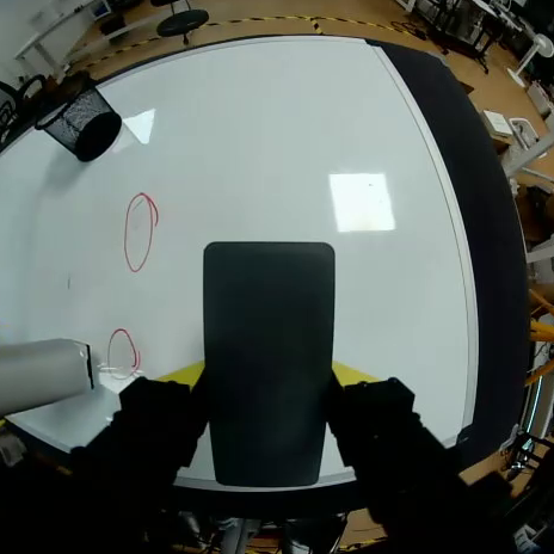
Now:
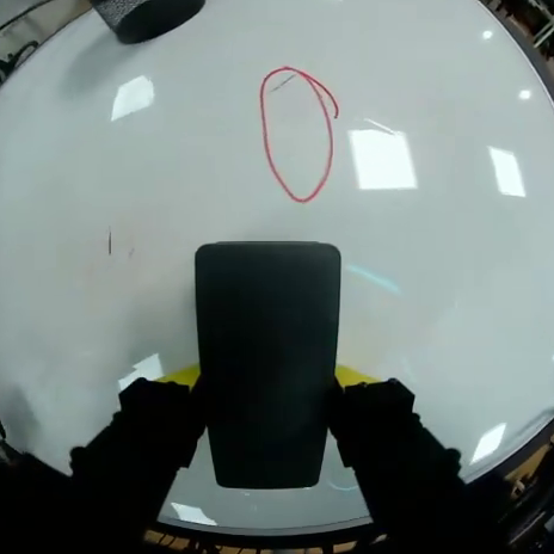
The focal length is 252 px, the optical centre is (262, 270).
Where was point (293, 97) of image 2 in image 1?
[140, 213]
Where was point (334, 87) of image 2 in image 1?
[160, 202]
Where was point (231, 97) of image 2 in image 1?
[116, 212]
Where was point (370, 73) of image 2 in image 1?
[184, 186]
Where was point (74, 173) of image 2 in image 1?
[54, 242]
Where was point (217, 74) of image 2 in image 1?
[113, 196]
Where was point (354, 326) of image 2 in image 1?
[153, 330]
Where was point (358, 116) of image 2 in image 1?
[167, 220]
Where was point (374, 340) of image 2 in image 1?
[163, 339]
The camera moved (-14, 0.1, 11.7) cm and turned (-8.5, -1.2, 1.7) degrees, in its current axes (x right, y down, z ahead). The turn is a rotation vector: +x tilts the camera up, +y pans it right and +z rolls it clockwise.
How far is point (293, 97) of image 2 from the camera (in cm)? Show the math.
Same point in image 1: (140, 213)
Lens distortion: too large to triangulate
Estimated depth ≈ 10.9 cm
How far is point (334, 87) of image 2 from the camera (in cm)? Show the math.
Same point in image 1: (160, 202)
Lens distortion: too large to triangulate
Estimated depth ≈ 10.7 cm
